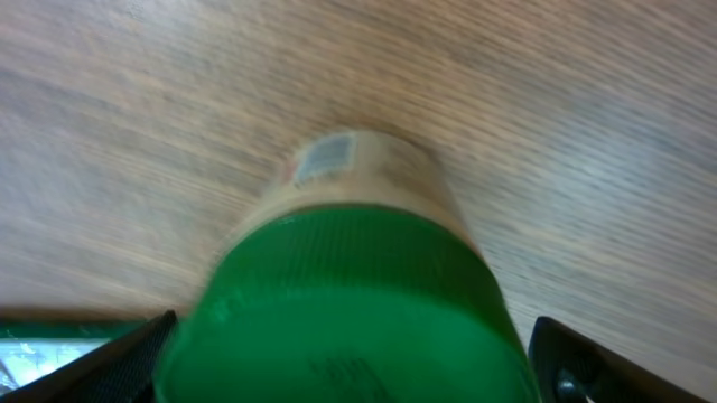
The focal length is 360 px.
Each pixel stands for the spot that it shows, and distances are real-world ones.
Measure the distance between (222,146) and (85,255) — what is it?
83 millimetres

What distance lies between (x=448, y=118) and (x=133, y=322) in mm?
165

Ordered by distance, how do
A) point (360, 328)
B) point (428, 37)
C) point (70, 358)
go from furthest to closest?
point (70, 358), point (428, 37), point (360, 328)

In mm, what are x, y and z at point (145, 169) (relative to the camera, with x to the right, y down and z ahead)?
(-78, -12, 134)

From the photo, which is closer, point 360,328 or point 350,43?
point 360,328

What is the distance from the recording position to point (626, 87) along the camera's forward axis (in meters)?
0.115

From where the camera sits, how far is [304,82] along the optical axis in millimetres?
118

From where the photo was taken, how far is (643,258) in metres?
0.141

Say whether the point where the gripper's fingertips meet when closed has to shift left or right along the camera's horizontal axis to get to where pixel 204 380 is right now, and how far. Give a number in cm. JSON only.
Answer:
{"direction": "left", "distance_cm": 2.4}

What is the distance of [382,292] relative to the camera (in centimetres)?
5.1

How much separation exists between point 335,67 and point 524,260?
10.3 cm

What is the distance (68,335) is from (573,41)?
0.229 m

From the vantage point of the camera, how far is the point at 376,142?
112mm

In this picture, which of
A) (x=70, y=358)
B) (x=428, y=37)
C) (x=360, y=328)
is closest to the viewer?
(x=360, y=328)

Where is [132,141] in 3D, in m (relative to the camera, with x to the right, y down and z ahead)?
(-0.080, -0.021, 0.129)

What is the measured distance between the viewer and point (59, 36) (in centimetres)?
11.5

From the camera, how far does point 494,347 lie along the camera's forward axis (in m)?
0.054

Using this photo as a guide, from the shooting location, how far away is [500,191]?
132 mm

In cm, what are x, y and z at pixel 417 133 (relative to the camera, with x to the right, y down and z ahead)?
(2.1, -2.3, 12.4)

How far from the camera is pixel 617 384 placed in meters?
0.064

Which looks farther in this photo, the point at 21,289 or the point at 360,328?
the point at 21,289

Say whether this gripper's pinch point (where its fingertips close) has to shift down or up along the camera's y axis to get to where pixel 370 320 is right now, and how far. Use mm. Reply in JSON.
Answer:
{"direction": "up", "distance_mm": 18}

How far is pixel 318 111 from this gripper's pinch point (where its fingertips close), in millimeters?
71

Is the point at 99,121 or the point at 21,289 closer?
the point at 99,121

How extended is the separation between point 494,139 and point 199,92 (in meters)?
0.101

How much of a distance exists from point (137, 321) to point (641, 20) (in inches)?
8.81

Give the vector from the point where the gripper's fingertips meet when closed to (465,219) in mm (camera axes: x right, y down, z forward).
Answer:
(42, -28, 42)
